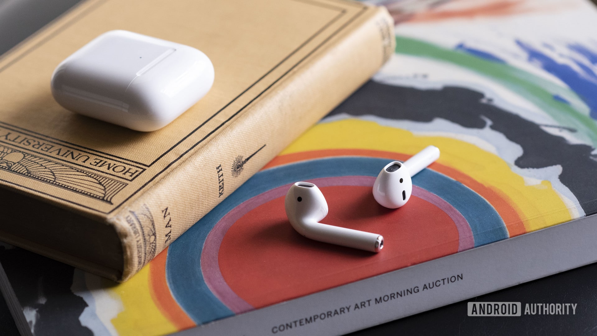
Operator: how far away is the white airpods charging case at (132, 79) from the book spine at (251, 141)
Robot: ~1.9 inches
Operator: What is the distance between the camera and the white earbud at (315, 212)?
Robot: The white earbud at (315, 212) sits about 11.5 inches away.
Operator: What depth would a depth sensor at the camera report for the white airpods charging case?
Robot: It's about 11.8 inches away.
Operator: What's the camera's distance to the book spine at (251, 141)?
Robot: The camera is 12.5 inches from the book spine at (251, 141).
Operator: what depth is the point at (147, 228) at
Robot: The depth is 11.1 inches.
